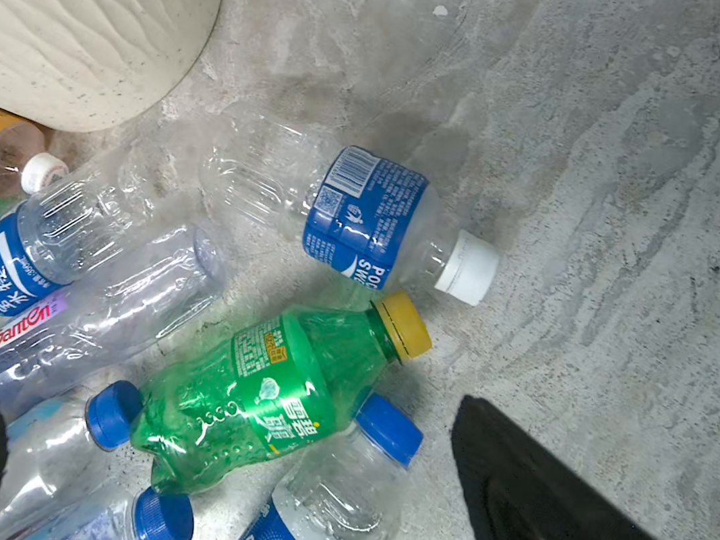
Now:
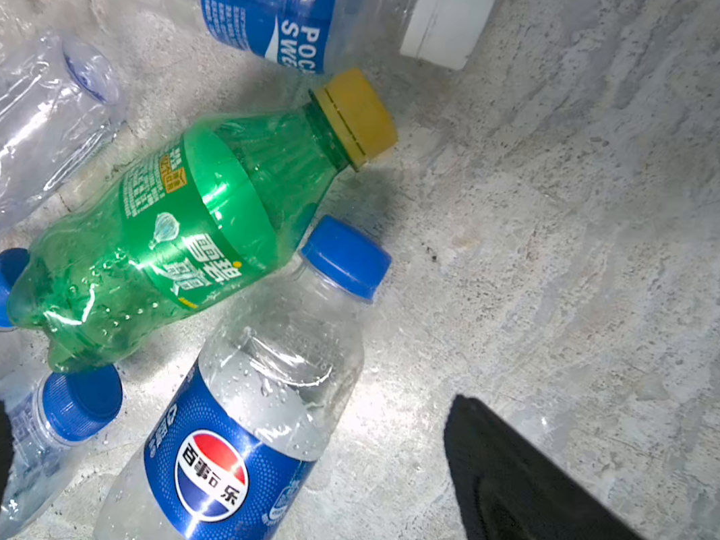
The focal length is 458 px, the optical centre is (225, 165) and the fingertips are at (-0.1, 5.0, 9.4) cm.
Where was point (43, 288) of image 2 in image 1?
[157, 420]
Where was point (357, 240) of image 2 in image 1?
[400, 417]
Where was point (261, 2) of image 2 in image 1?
[348, 245]
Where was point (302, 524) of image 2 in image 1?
out of view
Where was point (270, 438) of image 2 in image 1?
out of view
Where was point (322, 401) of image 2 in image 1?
out of view
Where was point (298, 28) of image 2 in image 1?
[370, 266]
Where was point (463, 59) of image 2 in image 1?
[478, 301]
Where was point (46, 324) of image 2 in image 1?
[158, 450]
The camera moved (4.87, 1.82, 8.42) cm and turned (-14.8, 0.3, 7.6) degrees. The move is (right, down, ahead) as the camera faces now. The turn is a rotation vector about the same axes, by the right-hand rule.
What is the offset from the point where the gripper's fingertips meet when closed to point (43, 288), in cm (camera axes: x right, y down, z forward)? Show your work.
Same point in image 1: (157, 420)
Lens distortion: small
With the camera's turn undone = (157, 420) rotated by (14.8, -0.3, -7.6) degrees = (185, 288)
Parallax in x = 185 - 43 = 142 px
Pixels from centre = 185 - 225 = -40 px
Depth = (focal length * move right - pixels from centre * move ahead) / parallax = (458 * 4.87 - (-40) * 8.42) / 142 = (2230.46 - (-336.8)) / 142 = 2567.26 / 142 = 18.1 cm
Right of the camera ≈ -7.3 cm
Down from the camera ≈ 4.6 cm
From the fingertips = (right, down, depth) - fingertips = (-7.3, 4.6, 18.1) - (-0.1, 5.0, 9.4) = (-7.2, -0.4, 8.7) cm
Between the fingers? no
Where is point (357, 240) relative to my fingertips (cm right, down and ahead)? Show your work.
Same point in image 1: (400, 417)
Lens distortion: small
With the camera's turn undone = (400, 417) rotated by (14.8, -0.3, -7.6) degrees = (403, 257)
Parallax in x = 403 - 357 = 46 px
Pixels from centre = 403 - 225 = 178 px
Depth = (focal length * move right - pixels from centre * move ahead) / parallax = (458 * 4.87 - 178 * 8.42) / 46 = (2230.46 - 1498.76) / 46 = 731.7 / 46 = 15.9 cm
Right of the camera = (x - centre x) * depth / focal length = (357 - 225) * 15.9 / 458 = 4.6 cm
Down from the camera = (y - centre y) * depth / focal length = (240 - 165) * 15.9 / 458 = 2.6 cm
From the fingertips = (right, down, depth) - fingertips = (4.6, 2.6, 15.9) - (-0.1, 5.0, 9.4) = (4.7, -2.4, 6.5) cm
Between the fingers? no
